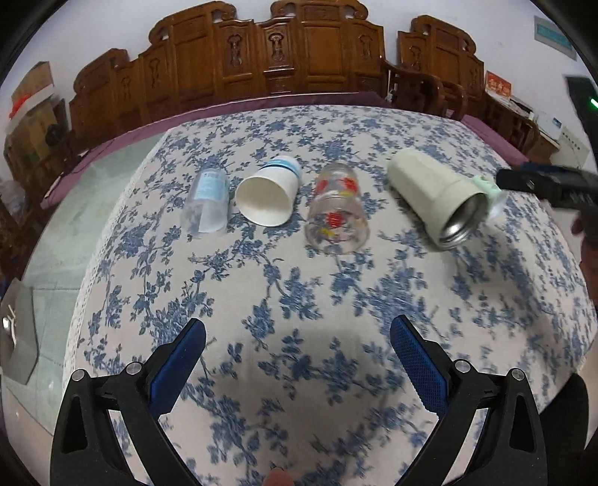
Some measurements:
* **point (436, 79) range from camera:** 55 centimeters
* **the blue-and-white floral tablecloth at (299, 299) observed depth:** 23 centimeters
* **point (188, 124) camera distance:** 54 centimeters
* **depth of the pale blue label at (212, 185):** 26 centimeters
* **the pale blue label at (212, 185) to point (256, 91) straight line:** 109 centimeters
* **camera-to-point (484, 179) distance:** 28 centimeters
